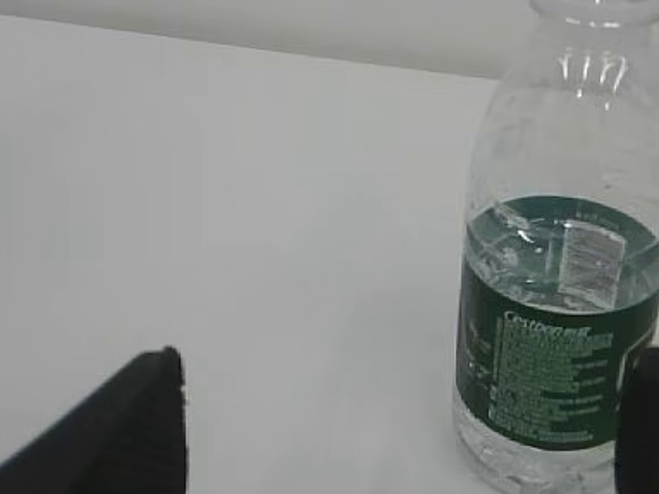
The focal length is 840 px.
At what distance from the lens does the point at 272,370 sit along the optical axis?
0.328m

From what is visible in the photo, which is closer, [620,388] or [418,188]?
[620,388]

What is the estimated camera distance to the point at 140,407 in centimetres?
10.2

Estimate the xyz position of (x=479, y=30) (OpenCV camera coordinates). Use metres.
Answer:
(0.095, -0.138, 0.524)

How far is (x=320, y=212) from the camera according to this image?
415mm

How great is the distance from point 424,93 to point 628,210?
315 mm

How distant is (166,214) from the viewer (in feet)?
1.373

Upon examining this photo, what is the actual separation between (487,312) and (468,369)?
0.029 meters

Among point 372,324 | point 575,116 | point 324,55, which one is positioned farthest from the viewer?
point 324,55

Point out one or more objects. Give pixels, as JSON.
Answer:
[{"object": "Nongfu Spring water bottle", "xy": [565, 286]}]

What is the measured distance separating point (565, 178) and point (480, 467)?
112mm

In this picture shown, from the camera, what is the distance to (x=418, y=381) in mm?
320

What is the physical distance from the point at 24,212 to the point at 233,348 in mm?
149

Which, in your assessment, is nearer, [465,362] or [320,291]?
[465,362]

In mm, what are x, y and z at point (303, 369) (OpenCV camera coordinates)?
(-10, 47, 328)

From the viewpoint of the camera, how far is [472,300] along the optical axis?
0.806 ft

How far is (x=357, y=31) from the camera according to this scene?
0.556 metres

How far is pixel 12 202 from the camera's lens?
432 millimetres
